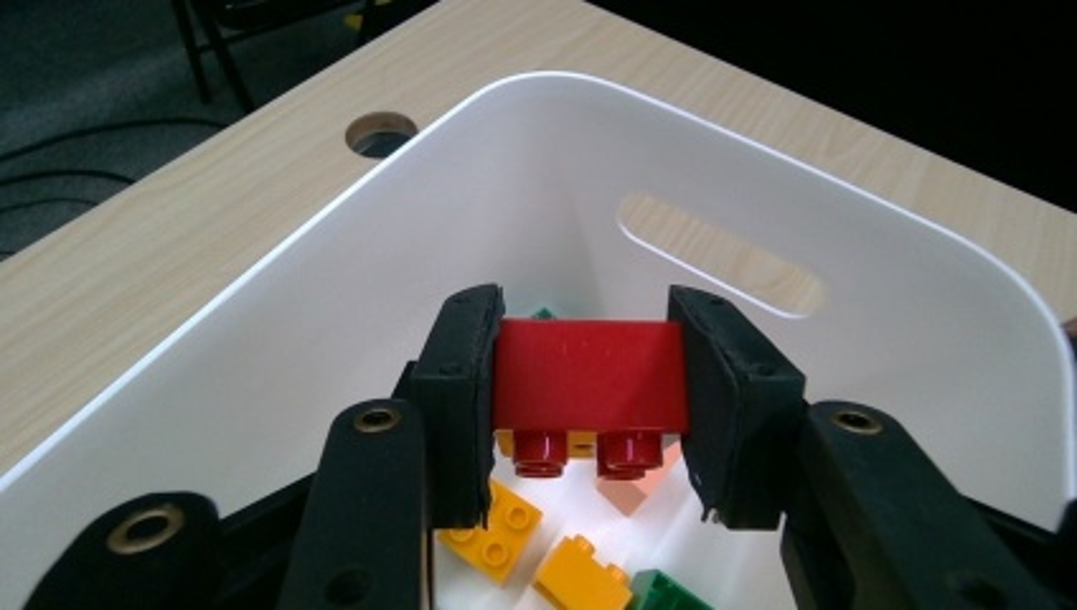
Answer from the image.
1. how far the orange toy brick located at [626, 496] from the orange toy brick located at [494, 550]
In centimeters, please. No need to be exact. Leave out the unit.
6
